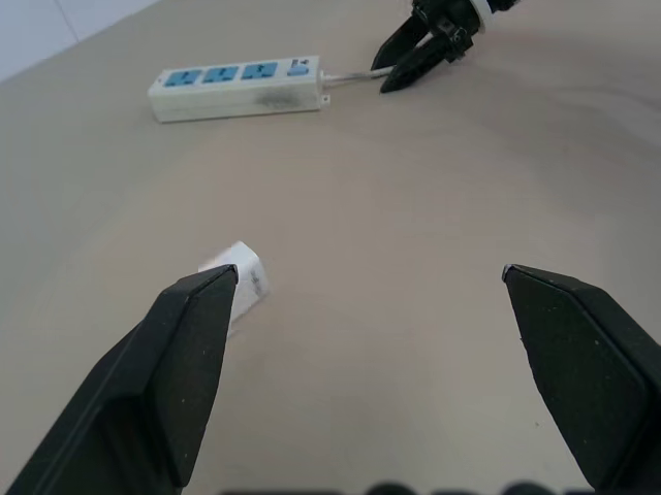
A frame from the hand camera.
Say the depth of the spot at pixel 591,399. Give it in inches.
Estimated at 2.7 in.

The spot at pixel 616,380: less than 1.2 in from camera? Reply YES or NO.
NO

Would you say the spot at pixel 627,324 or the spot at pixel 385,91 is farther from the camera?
The spot at pixel 385,91 is further.

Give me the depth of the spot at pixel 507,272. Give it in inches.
Looks like 4.0 in.

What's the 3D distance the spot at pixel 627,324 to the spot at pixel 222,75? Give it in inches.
Roughly 16.5 in in a straight line.

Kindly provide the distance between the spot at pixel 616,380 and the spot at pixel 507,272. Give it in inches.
1.6 in or so.

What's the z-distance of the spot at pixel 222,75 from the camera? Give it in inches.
I'd say 16.0 in.

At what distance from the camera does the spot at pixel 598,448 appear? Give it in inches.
The depth is 2.7 in.

